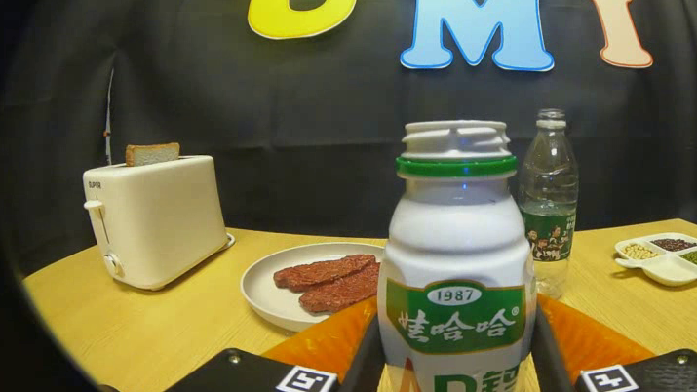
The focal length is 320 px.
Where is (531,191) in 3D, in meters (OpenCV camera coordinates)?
(0.141, -0.002, 0.219)

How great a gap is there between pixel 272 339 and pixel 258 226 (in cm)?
49.6

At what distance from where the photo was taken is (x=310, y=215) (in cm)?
67.9

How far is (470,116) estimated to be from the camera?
597 millimetres

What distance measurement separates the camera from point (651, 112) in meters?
0.495

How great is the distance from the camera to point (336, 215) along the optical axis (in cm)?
67.1

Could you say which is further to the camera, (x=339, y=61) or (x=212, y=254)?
(x=339, y=61)

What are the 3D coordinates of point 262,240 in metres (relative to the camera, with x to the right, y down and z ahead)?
(-0.138, 0.078, 0.485)

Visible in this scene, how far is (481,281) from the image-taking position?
3.33 inches

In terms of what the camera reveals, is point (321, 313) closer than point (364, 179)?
Yes

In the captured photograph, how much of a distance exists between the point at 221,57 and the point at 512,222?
764 mm

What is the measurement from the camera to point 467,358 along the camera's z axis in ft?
0.292

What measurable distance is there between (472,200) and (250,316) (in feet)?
0.809

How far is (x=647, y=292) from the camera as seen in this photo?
196 mm

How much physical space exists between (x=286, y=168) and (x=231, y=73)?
28.3cm

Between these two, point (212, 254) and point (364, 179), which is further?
point (364, 179)

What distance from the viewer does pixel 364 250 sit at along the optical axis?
342 mm

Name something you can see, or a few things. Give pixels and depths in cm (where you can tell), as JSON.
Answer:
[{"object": "tray", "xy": [674, 258], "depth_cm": 21.7}, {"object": "plate", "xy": [271, 287], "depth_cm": 29.8}, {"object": "water bottle", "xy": [549, 199]}, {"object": "toaster", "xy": [154, 218]}]
